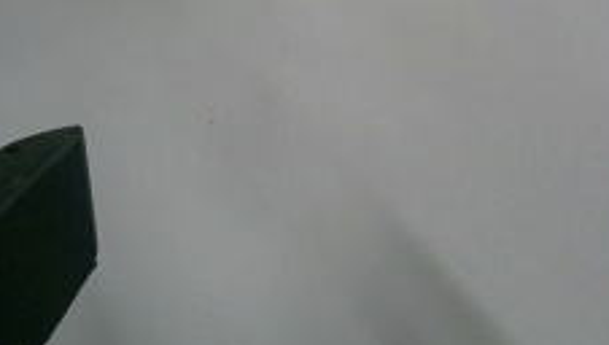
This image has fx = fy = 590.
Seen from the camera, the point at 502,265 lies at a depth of 15.9 cm.
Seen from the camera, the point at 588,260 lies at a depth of 15.7 cm.
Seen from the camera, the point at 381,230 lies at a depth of 16.6 cm.
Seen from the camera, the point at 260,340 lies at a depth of 15.9 cm.
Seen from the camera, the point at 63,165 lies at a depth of 8.5 cm.
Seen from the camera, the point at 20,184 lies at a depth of 7.5 cm.
